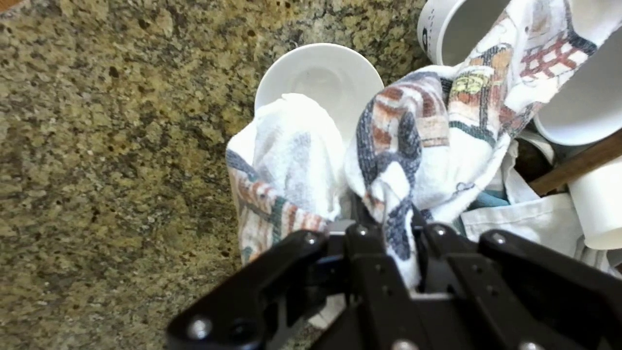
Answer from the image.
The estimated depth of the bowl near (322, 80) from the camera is thirty-seven centimetres.
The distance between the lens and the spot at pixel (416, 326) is seven centimetres.
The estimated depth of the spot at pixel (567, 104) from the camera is thirty-nine centimetres.
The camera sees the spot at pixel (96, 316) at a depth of fifty-six centimetres.
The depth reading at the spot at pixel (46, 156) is forty-one centimetres.
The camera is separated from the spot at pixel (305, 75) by thirty-six centimetres.
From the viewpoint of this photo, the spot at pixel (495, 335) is seven centimetres away.
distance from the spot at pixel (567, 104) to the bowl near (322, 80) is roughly twenty-seven centimetres
